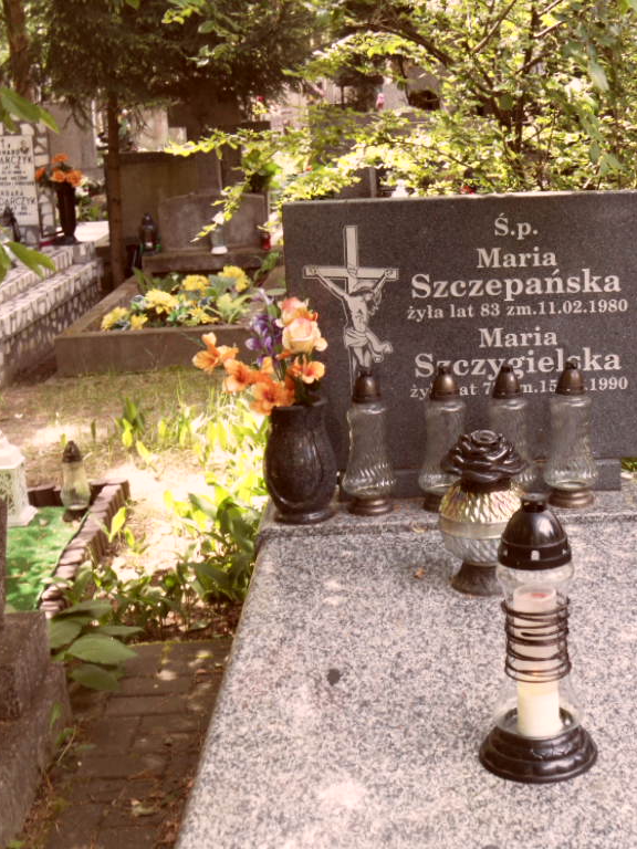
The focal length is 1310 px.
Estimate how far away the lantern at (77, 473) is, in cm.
446.5
